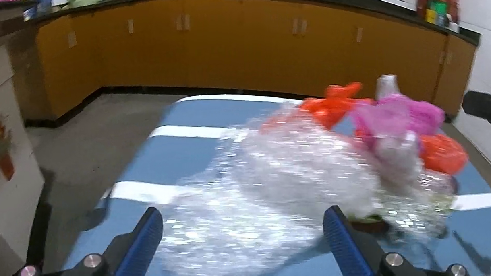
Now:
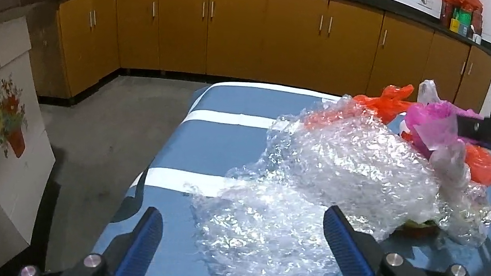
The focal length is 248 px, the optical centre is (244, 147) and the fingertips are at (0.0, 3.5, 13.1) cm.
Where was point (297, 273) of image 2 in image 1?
[233, 269]
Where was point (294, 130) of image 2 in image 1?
[242, 137]
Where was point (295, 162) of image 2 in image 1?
[238, 168]
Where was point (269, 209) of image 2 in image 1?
[214, 212]
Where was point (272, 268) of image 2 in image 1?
[209, 264]
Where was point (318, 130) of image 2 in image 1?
[258, 137]
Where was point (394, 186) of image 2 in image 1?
[329, 184]
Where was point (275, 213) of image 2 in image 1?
[218, 215]
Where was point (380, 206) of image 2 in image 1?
[318, 204]
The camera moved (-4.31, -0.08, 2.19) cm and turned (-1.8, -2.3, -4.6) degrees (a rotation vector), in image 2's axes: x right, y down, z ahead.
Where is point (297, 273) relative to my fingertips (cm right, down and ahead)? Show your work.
In image 1: (233, 269)
Lens distortion: too large to triangulate
Estimated depth ≈ 14.4 cm
Right of the camera ≈ 3.5 cm
Down from the camera ≈ 8.2 cm
Offset = (right, down, depth) − fingertips = (3.5, 8.2, 14.4) − (0.0, 3.5, 13.1) = (3.5, 4.7, 1.3) cm
Between the fingers? no
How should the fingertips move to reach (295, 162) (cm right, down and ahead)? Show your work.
In image 1: (238, 168)
Lens distortion: small
Corrected for the turn = (238, 168) rotated by (1.8, 2.3, 4.6) degrees = (247, 160)
Parallax in x = 247 − 295 = -48 px
Pixels from centre = 247 − 244 = 3 px
Depth = (focal length × move right − pixels from centre × move ahead) ÷ parallax = (248 × (-4.31) − 3 × 2.19) ÷ (-48) = (-1068.88 − 6.57) ÷ (-48) = -1075.45 ÷ (-48) = 22.4 cm
Right of the camera = (x − centre x) × depth ÷ focal length = (295 − 244) × 22.4 ÷ 248 = 4.6 cm
Down from the camera = (y − centre y) × depth ÷ focal length = (162 − 147) × 22.4 ÷ 248 = 1.4 cm
Offset = (right, down, depth) − fingertips = (4.6, 1.4, 22.4) − (0.0, 3.5, 13.1) = (4.6, -2.1, 9.3) cm
Between the fingers? no
